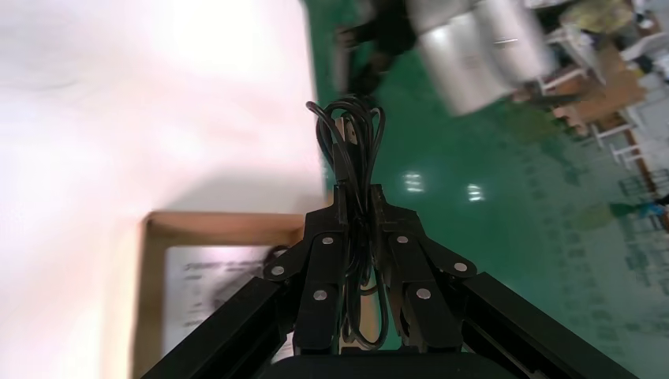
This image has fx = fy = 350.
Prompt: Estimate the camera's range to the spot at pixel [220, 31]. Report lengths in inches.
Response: Looks like 17.5 in.

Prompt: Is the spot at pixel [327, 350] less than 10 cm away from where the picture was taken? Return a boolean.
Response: True

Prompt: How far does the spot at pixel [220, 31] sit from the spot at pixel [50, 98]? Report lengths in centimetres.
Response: approx 21.5 cm

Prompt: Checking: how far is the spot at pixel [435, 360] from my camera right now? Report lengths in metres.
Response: I'd say 0.064 m.

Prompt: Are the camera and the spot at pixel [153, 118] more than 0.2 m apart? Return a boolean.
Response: True

